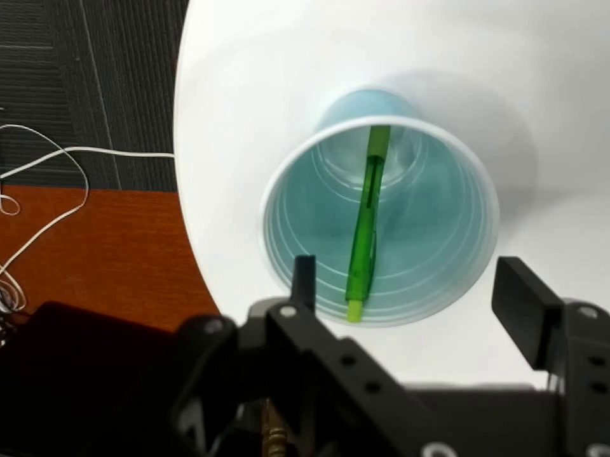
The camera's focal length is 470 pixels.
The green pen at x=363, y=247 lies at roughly 22 centimetres from the camera.
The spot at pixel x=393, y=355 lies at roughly 37 centimetres from the camera.
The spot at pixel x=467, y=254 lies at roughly 20 centimetres from the camera.
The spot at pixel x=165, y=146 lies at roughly 101 centimetres from the camera.
